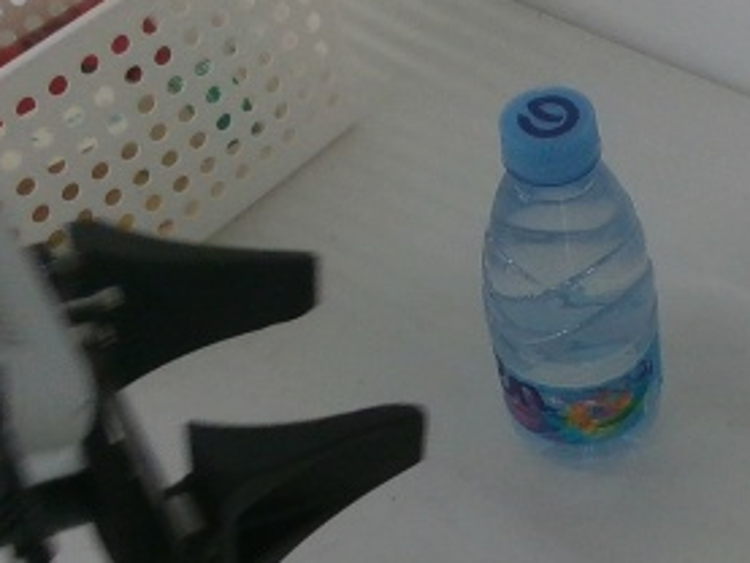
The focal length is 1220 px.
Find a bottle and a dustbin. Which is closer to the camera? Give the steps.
Bottle: at (572, 290), depth ≈ 41.7 cm
Dustbin: at (101, 87), depth ≈ 49.6 cm
Comparison: 41.7 < 49.6
Closer: bottle
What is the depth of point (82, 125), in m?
0.499
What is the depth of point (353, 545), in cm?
49.1
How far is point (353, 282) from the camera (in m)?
0.573
